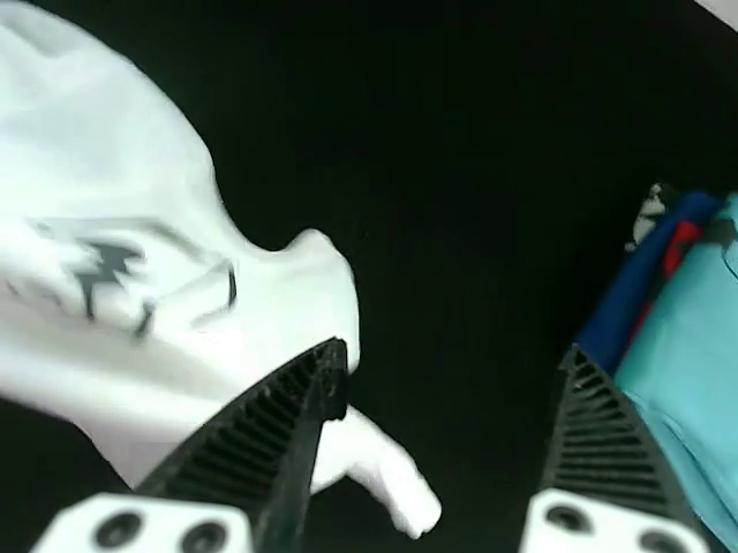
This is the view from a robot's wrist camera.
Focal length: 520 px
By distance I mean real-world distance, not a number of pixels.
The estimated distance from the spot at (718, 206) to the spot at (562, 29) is 0.158 m.
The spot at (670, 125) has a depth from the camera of 0.363 m.
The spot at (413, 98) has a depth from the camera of 0.333 m.
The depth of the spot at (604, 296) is 0.316 m.
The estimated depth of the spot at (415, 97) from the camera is 0.333 m.
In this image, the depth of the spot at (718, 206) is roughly 0.323 m.
